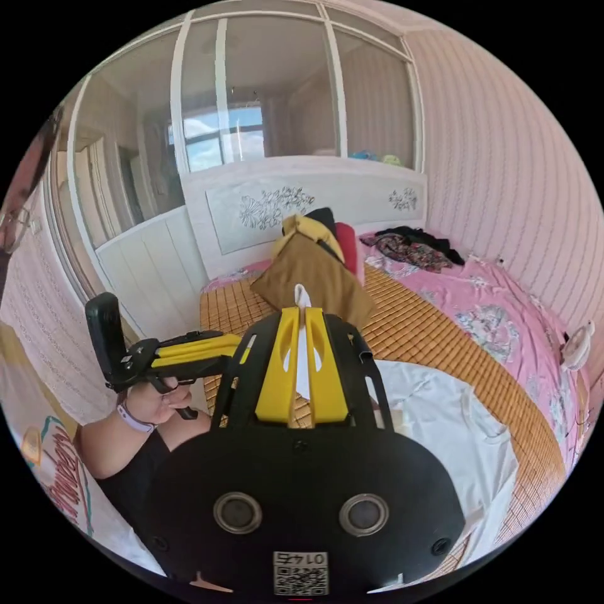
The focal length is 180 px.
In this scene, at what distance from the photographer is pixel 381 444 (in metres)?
0.042

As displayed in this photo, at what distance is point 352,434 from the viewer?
0.047m

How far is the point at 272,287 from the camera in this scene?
0.409 meters

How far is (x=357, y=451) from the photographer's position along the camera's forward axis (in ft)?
0.137

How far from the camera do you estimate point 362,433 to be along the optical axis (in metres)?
0.046
